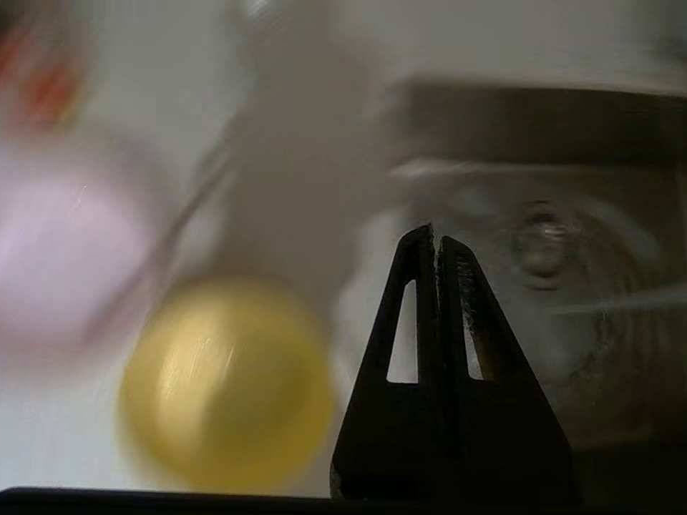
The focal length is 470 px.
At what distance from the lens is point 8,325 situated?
0.31 metres

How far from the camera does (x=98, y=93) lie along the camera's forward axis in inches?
13.08

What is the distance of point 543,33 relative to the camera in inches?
15.45

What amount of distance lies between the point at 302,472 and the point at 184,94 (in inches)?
10.88

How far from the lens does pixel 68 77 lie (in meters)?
0.33

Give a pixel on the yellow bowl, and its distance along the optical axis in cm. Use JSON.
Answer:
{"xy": [227, 379], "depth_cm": 32.6}

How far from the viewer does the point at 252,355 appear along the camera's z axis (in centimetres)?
32.8

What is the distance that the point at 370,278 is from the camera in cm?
34.5

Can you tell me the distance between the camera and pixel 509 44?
0.39 metres

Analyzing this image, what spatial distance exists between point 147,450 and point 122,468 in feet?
0.06

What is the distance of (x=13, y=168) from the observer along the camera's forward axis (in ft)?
1.04

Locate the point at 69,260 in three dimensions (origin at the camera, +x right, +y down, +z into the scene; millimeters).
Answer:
(-176, 2, 316)

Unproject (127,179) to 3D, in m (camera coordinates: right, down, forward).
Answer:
(-0.145, -0.053, 0.329)

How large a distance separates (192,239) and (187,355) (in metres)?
0.08

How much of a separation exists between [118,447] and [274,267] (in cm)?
15.2
